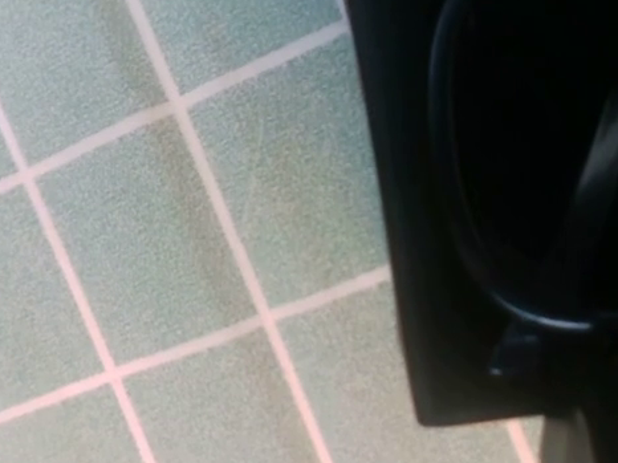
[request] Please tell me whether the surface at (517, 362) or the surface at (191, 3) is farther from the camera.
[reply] surface at (191, 3)
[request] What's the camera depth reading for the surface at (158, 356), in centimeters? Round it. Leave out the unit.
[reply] 17
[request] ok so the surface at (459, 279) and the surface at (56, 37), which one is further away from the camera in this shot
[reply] surface at (56, 37)
